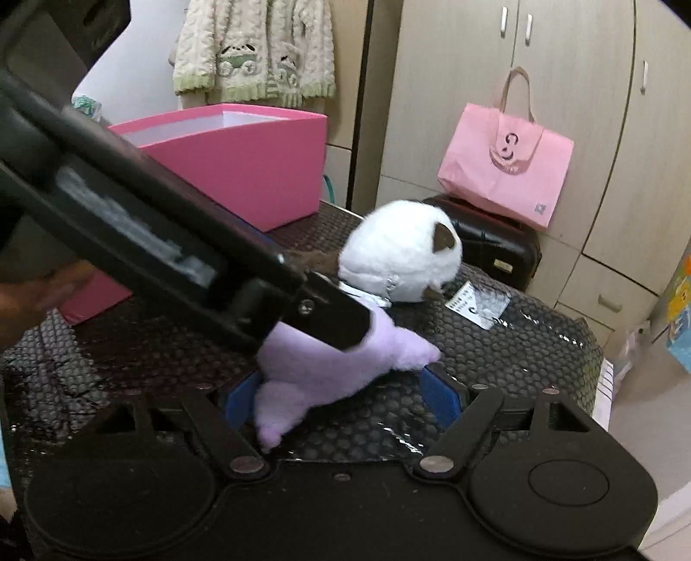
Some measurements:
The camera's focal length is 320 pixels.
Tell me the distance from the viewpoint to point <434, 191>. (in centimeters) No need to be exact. about 94 centimeters
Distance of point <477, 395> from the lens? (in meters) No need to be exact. about 0.09 meters
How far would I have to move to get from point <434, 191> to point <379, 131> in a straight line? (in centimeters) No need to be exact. about 29 centimeters
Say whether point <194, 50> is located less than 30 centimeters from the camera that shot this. no
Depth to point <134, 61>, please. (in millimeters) about 877 millimeters
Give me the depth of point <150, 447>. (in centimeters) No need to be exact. about 6 centimeters
